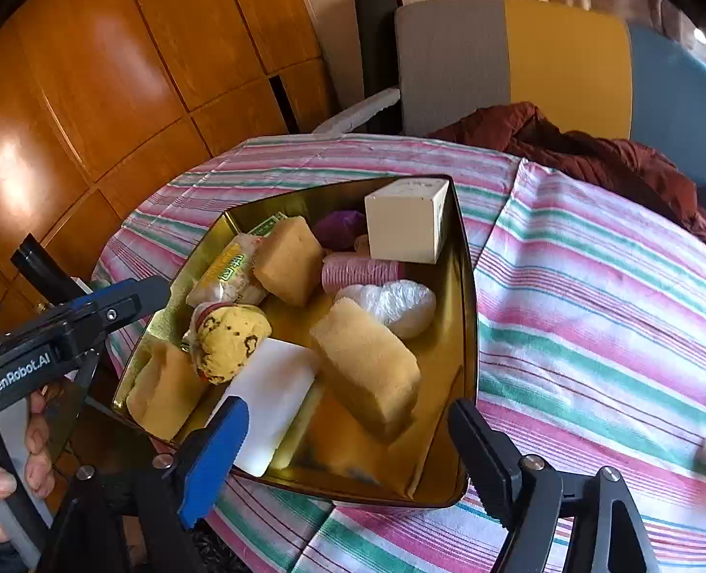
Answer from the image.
- I'm trying to figure out how much farther back pixel (152, 173) is than pixel (445, 442). Any idea?
a. 194 mm
b. 572 mm
c. 333 mm
d. 984 mm
- b
- depth of pixel (331, 362)
a. 73 mm
b. 34 mm
c. 155 mm
- c
- Which object has the greater depth, pixel (366, 329) or pixel (469, 140)?
a. pixel (469, 140)
b. pixel (366, 329)
- a
- Pixel (152, 173) is how far from pixel (445, 442)?
a. 272 mm
b. 1935 mm
c. 523 mm
d. 1006 mm
- d
- distance from camera to pixel (162, 176)?
a. 356 mm
b. 163 mm
c. 774 mm
d. 75 mm
- c
- distance camera pixel (279, 217)
a. 580 mm
b. 333 mm
- b
